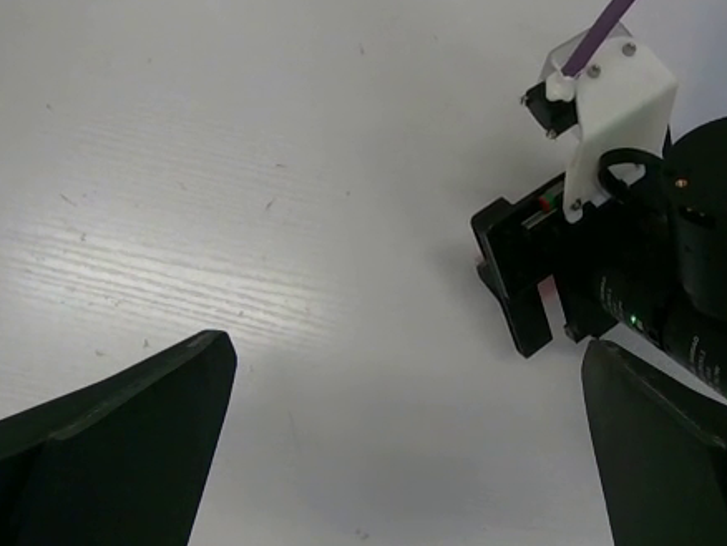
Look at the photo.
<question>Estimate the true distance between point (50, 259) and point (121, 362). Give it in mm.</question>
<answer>72 millimeters</answer>
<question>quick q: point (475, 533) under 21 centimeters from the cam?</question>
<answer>no</answer>
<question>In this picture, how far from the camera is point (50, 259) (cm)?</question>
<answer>39.3 centimeters</answer>
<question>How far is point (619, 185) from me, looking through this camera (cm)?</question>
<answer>28.9 centimeters</answer>
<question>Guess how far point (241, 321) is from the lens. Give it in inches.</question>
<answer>15.9 inches</answer>
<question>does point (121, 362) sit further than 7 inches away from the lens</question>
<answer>yes</answer>
